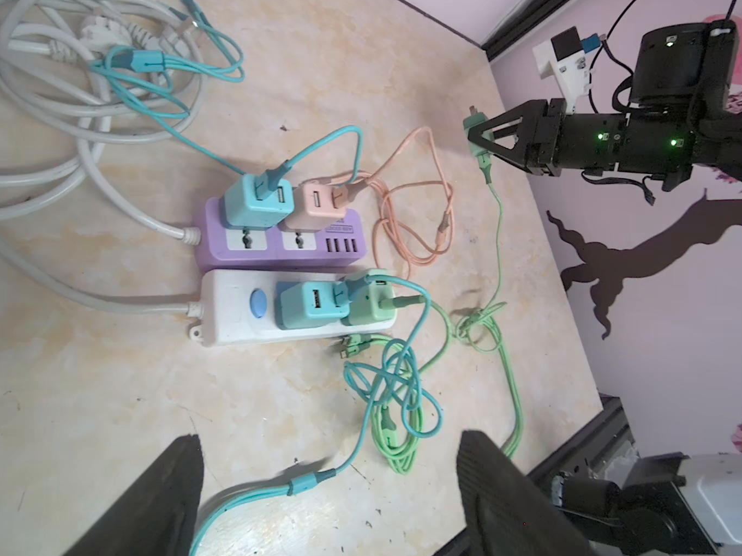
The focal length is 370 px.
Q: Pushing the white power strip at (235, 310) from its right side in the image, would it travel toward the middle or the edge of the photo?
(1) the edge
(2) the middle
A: (1)
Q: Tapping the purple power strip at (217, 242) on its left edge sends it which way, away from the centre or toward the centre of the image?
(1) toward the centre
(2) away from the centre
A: (1)
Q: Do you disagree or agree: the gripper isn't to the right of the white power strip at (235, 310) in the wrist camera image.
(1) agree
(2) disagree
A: (2)
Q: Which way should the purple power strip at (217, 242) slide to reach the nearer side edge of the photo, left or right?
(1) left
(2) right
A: (1)
